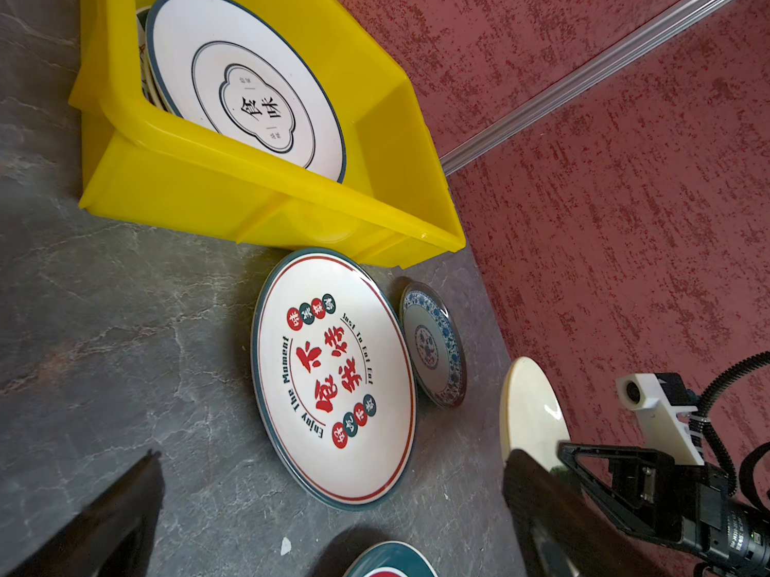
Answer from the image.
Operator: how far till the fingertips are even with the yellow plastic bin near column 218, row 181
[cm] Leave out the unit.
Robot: 13
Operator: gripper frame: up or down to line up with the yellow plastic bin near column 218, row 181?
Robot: up
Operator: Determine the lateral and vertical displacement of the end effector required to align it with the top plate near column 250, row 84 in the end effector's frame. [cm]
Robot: left by 7 and up by 9
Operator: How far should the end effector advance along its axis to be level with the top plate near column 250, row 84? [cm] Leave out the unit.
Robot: 27
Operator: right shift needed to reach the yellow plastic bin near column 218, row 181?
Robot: No
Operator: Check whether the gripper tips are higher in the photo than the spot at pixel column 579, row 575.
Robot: Yes
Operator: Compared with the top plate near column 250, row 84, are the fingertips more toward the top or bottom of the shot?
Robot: Bottom
